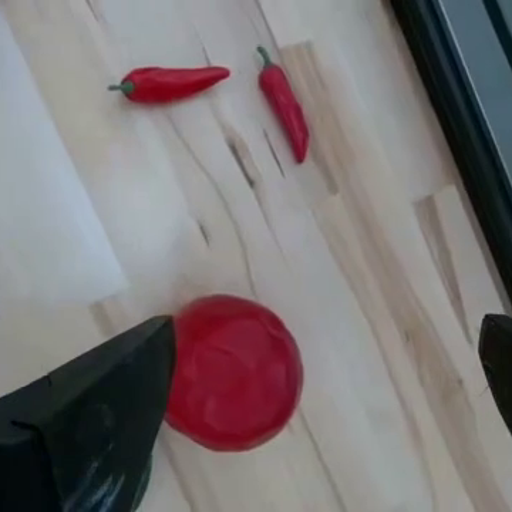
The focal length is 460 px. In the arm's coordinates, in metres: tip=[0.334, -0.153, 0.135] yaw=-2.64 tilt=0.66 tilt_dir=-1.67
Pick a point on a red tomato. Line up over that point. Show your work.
Red tomato: pixel (238, 379)
Going straight down, the gripper lands at: (225, 337)
Gap right in the picture ≈ 0.004 m
Gap up in the picture ≈ -0.016 m
Picture right, in the arm's axes = (cos(yaw), sin(yaw)) = (cos(-2.64), sin(-2.64)) = (-0.877, -0.481)
Picture up, in the arm's axes = (-sin(yaw), cos(yaw)) = (0.481, -0.877)
Move = gap right × picture right + gap up × picture up = 0.004 × (-0.877, -0.481) + (-0.016) × (0.481, -0.877) = (-0.011, 0.012) m
New position = tip + move = (0.334, -0.153) + (-0.011, 0.012) = (0.323, -0.141) m
Distance to move = √((-0.011)² + 0.012²) = 0.016 m
Lined up to begin with (within 0.02 m)? 0.016 < 0.02, so yes
